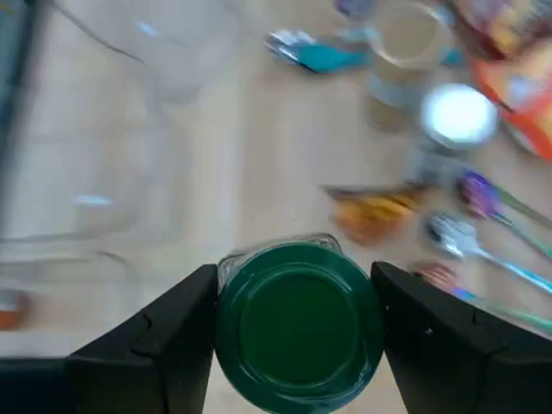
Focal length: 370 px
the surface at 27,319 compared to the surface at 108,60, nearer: surface at 27,319
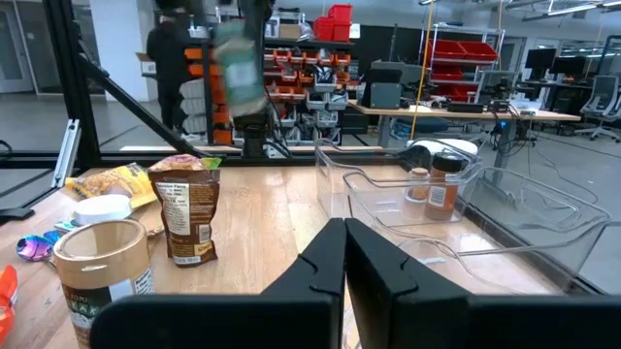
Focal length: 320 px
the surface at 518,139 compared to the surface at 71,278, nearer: surface at 71,278
